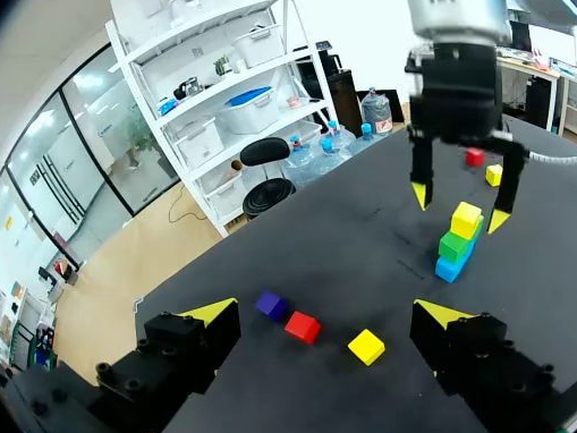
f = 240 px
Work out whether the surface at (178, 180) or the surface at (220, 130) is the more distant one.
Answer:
Probably the surface at (178, 180).
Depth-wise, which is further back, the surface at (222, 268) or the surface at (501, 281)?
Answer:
The surface at (222, 268) lies farther out.
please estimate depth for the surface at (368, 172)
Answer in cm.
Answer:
Looks like 49.7 centimeters.
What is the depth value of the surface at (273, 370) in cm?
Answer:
Maybe 27.2 centimeters.
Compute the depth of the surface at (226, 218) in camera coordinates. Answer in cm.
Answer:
Looks like 168.0 centimeters.
